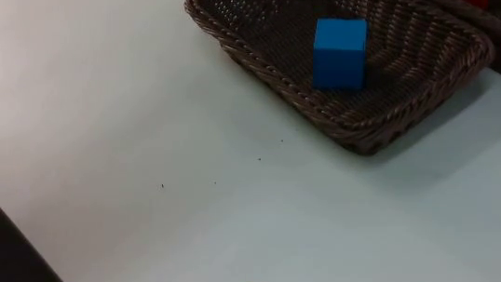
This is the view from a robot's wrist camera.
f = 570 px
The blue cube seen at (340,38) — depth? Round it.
About 55 cm from the camera.
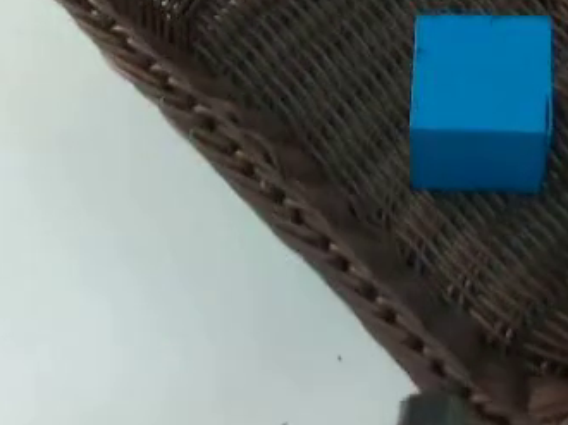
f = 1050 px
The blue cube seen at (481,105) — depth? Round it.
About 37 cm from the camera.
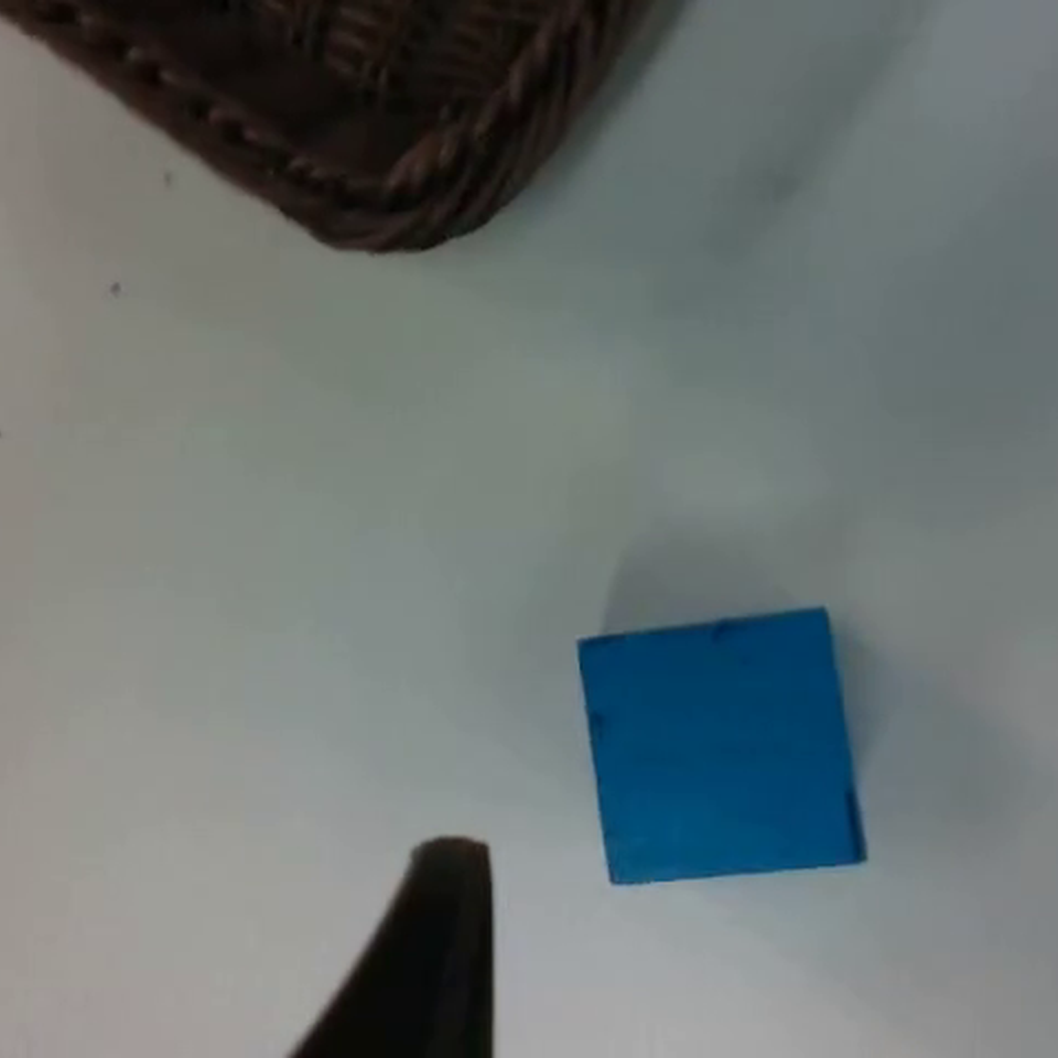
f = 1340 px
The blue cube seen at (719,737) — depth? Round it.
About 26 cm from the camera.
